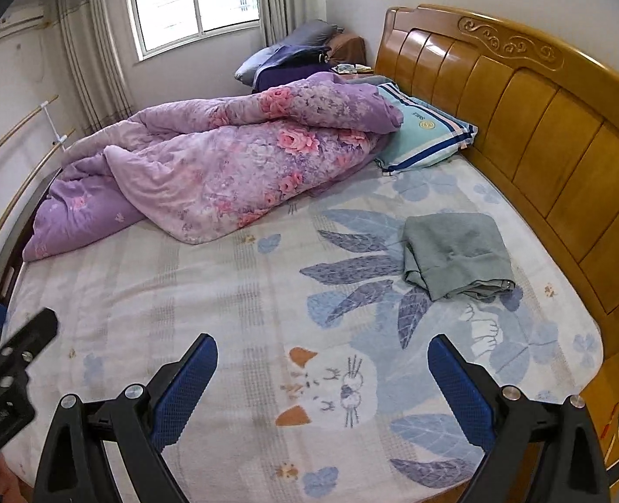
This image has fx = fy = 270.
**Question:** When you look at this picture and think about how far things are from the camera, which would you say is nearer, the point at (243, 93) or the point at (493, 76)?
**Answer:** point at (493, 76)

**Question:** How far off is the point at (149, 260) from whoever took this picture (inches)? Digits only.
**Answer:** 27.1

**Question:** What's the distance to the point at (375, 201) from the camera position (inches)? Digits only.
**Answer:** 29.8

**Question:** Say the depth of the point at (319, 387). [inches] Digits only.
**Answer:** 18.0

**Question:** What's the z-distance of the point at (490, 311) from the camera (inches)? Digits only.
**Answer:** 19.8

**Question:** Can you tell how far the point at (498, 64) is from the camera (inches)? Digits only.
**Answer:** 22.7

